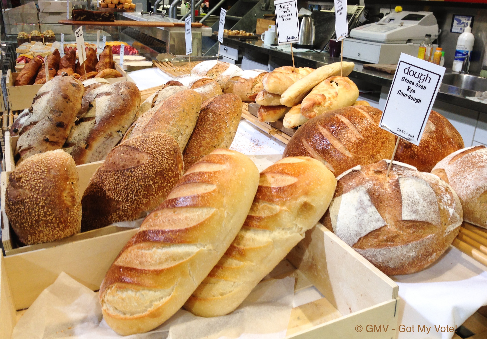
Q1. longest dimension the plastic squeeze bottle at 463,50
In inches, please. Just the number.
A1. 8.8

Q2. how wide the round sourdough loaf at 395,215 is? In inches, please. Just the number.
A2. 8.2

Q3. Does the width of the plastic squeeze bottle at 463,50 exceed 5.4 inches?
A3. no

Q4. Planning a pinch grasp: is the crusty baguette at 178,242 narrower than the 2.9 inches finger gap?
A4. no

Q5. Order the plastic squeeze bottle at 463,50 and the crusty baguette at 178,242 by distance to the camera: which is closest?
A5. crusty baguette

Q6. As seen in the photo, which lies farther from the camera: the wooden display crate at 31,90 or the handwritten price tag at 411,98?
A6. wooden display crate

